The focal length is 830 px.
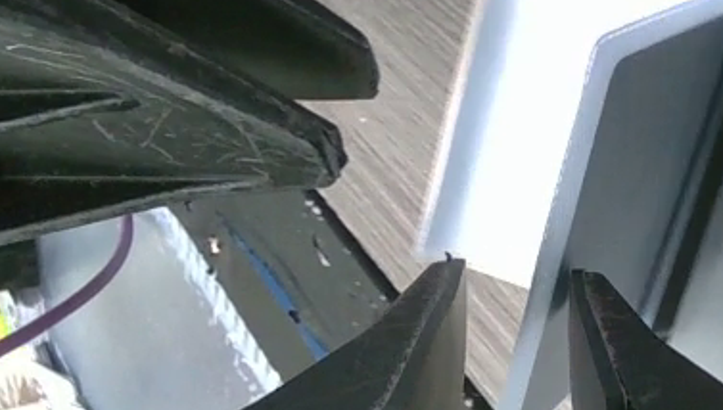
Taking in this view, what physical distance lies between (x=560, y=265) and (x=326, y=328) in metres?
0.215

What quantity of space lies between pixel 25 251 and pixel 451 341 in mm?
715

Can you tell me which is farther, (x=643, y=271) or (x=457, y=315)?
(x=643, y=271)

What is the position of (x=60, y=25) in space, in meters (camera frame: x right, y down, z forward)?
(-0.045, -0.028, 0.139)

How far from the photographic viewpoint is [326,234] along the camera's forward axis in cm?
33.3

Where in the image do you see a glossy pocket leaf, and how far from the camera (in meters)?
[610,167], 0.142 meters

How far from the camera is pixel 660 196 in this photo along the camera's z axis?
6.45 inches

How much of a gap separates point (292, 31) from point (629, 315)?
0.086 m

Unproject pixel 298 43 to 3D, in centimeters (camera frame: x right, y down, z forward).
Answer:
(-1.1, -3.1, 16.3)

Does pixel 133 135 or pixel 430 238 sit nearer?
pixel 133 135

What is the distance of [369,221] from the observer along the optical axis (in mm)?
304

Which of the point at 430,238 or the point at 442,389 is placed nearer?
the point at 442,389

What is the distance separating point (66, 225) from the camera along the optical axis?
0.170 metres

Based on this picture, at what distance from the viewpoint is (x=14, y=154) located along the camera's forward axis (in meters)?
0.170

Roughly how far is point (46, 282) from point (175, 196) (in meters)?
0.670

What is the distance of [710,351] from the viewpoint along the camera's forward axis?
0.181 metres

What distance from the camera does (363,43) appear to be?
0.162 meters

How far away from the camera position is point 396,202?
0.286 meters
